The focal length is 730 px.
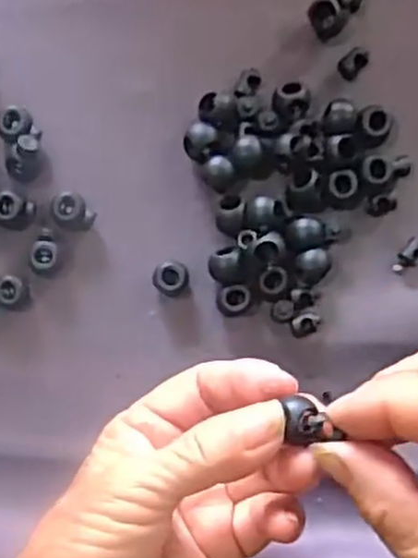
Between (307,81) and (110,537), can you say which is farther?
(307,81)

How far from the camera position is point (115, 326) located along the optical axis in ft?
1.078

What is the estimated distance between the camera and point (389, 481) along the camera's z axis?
0.208m

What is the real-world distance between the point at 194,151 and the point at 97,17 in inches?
2.92

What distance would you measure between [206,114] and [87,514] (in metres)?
0.178

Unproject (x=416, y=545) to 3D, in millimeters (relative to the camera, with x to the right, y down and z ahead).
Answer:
(59, 75, 204)

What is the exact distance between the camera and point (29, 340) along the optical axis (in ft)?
1.066

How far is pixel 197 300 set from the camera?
1.081ft

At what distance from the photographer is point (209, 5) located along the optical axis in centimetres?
34.3

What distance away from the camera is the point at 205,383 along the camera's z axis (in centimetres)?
26.2

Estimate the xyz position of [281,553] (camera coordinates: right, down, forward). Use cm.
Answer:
(3.1, 11.4, 29.6)

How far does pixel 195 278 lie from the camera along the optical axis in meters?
0.330

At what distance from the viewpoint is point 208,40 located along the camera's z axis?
1.120 ft

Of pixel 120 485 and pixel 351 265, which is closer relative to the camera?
pixel 120 485

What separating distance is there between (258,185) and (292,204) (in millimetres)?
17

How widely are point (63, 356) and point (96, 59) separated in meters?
0.129

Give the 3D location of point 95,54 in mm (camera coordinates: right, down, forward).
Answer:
(-51, -95, 341)

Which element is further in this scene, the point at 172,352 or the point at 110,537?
the point at 172,352

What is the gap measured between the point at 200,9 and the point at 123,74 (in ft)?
0.137

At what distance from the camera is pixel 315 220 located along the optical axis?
32.6 cm

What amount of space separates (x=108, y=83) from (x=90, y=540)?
203 millimetres
